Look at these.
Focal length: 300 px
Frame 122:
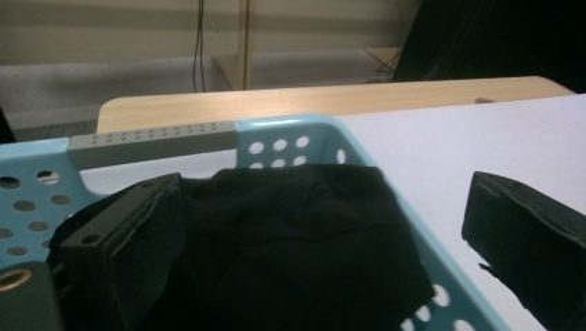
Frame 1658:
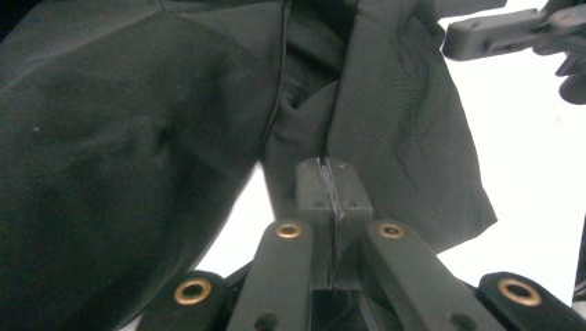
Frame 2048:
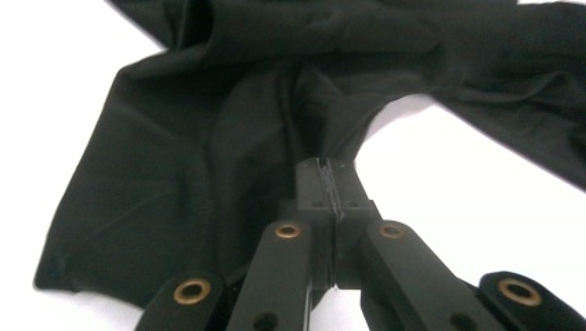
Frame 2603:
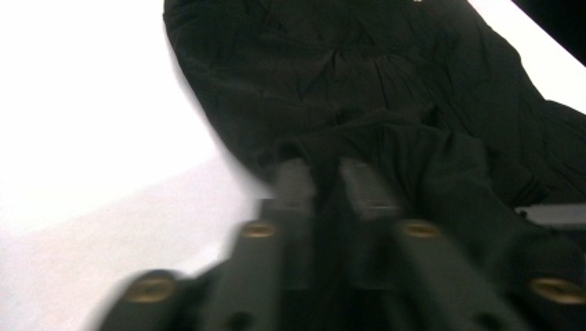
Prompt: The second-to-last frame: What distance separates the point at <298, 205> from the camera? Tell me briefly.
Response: 8.1 centimetres, roughly.

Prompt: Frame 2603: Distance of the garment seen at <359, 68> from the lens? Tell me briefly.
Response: Looks like 20.4 centimetres.

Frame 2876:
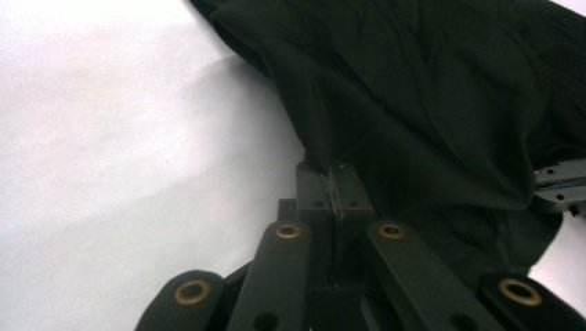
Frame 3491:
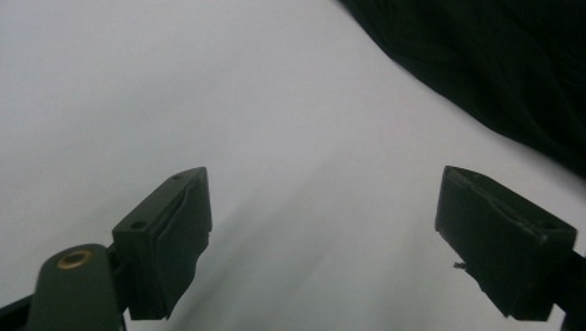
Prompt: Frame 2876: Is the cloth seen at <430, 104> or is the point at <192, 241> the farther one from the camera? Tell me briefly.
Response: The cloth seen at <430, 104> is deeper.

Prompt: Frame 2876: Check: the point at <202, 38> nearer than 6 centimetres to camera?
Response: No.

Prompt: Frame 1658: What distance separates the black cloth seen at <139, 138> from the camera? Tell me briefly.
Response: 6.5 centimetres.

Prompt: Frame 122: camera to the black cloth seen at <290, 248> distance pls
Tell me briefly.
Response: 11.4 centimetres.

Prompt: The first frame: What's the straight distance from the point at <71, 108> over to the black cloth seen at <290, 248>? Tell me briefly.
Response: Straight line: 150.7 centimetres.

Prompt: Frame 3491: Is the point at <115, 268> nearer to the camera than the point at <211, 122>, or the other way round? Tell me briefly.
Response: I'd say the point at <115, 268>.

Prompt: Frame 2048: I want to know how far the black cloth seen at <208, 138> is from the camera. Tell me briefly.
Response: 14.2 centimetres.

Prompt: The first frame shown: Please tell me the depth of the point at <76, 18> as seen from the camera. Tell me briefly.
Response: Its depth is about 103.1 centimetres.

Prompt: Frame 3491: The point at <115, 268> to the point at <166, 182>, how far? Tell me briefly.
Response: About 2.7 centimetres apart.

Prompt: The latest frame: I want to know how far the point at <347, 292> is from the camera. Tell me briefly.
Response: Estimated at 12.3 centimetres.

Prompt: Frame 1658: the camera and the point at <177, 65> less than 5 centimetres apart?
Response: No.

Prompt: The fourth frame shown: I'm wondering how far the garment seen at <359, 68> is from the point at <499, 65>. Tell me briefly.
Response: approx 15.0 centimetres

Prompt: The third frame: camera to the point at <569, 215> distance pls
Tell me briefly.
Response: The depth is 19.1 centimetres.

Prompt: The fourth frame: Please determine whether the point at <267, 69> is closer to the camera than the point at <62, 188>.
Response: No.

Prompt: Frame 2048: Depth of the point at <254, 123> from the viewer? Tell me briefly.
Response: It's 15.3 centimetres away.

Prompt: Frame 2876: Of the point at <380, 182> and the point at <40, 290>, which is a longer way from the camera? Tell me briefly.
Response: The farther one is the point at <380, 182>.

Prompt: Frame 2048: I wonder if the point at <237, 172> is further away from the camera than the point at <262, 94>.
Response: No.

